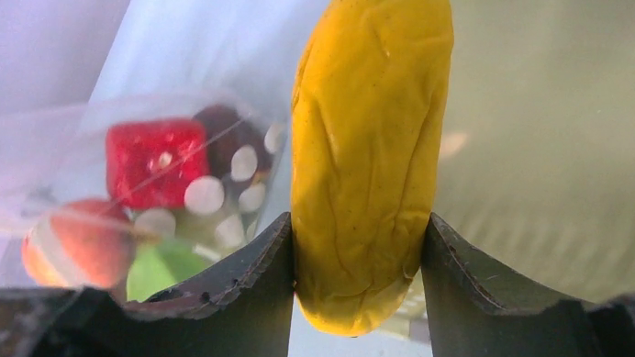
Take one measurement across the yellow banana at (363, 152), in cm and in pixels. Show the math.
True size ≈ 4.3 cm
Edges: (291, 143), (437, 162)
Size in the image = sqrt((437 - 291)^2 + (162 - 143)^2) = 147 px
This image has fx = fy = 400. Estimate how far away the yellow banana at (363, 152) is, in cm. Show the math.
Depth = focal length * true size / size in the image = 400 * 4.3 / 147 = 11.7 cm
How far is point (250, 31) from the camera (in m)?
0.422
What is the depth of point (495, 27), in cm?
29.4
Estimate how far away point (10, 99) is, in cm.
53.1
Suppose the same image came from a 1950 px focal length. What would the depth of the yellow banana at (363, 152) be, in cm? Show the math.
Depth = focal length * true size / size in the image = 1950 * 4.3 / 147 = 57.0 cm
